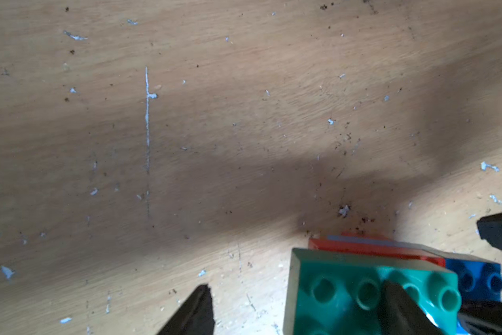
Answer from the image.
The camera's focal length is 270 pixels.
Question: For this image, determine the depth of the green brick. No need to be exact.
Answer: 85mm

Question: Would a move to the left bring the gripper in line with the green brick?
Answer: nope

